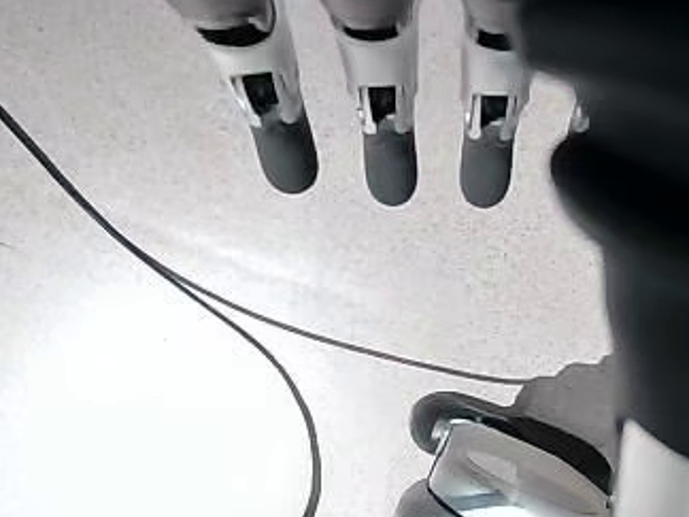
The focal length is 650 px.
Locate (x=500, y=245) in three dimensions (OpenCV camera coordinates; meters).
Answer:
(0.145, -0.013, 0.598)

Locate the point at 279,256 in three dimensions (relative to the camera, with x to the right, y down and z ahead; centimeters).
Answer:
(-5.9, 0.0, 63.4)

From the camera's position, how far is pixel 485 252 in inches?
23.59

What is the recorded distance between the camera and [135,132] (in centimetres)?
68.1

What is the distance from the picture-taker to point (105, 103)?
69.1 centimetres

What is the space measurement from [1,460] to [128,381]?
149 millimetres

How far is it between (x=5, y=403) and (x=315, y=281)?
32.2cm

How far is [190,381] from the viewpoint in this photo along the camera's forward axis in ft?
2.047

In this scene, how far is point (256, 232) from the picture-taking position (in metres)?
0.642

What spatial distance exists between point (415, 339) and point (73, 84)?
408mm

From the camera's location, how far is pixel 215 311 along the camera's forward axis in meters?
0.635

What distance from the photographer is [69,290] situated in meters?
0.665

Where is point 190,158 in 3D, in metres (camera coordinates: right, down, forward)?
(-0.141, -0.090, 0.666)

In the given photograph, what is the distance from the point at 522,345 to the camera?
57.7cm

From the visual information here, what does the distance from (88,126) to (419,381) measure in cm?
39.9

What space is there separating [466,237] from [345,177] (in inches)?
5.00

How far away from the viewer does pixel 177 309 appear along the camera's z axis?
0.639 m

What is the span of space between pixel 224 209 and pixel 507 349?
0.297m
